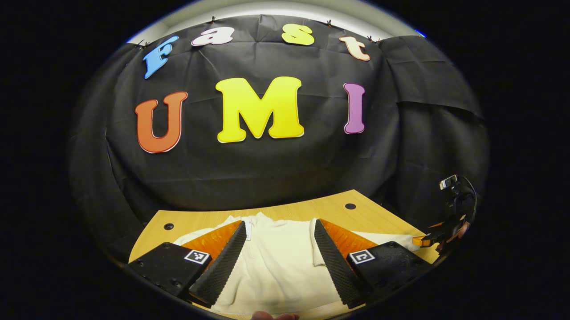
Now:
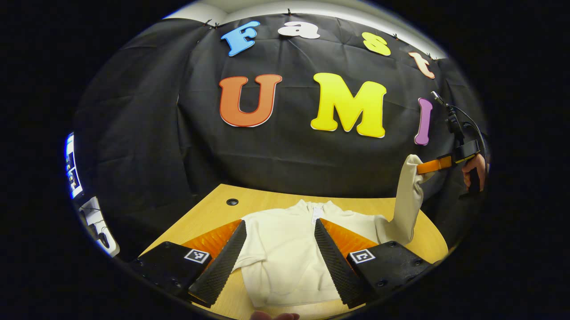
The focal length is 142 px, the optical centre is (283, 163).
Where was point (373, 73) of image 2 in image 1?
[287, 67]
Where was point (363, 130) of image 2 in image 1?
[277, 132]
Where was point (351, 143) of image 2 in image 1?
[267, 149]
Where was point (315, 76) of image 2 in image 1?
[217, 85]
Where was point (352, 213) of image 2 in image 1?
[285, 222]
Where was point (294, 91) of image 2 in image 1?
[200, 106]
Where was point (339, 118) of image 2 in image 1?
[246, 125]
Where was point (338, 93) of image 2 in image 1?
[242, 98]
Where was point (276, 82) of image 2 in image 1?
[182, 99]
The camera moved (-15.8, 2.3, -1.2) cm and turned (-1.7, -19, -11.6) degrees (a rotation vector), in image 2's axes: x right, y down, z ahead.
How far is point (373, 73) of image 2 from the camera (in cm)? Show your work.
In image 1: (287, 67)
Lens distortion: too large to triangulate
Depth ≈ 42.6 cm
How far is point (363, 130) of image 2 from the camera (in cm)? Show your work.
In image 1: (277, 132)
Lens distortion: too large to triangulate
Depth ≈ 51.5 cm
